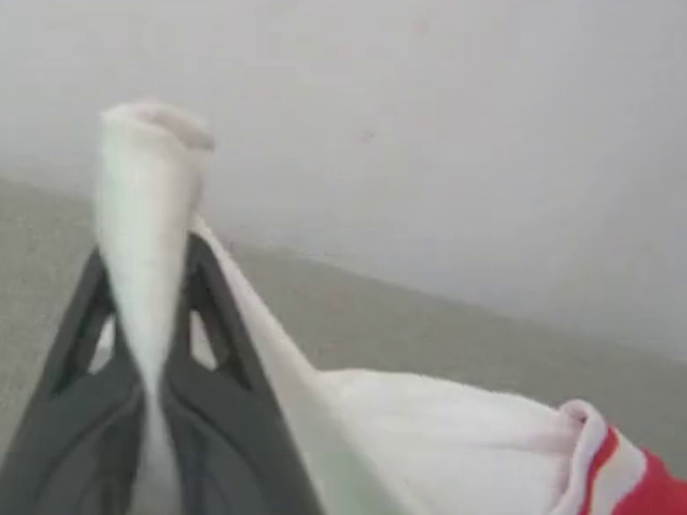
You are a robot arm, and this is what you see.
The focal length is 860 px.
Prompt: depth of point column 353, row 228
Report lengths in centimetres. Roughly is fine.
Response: 68 centimetres

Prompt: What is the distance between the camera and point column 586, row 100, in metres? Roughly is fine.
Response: 0.64 metres

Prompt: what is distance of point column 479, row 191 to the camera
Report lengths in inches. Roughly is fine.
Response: 27 inches

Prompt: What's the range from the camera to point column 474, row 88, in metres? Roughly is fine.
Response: 0.62 metres

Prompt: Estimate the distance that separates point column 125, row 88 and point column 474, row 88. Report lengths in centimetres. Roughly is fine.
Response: 24 centimetres

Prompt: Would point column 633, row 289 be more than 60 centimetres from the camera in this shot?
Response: yes

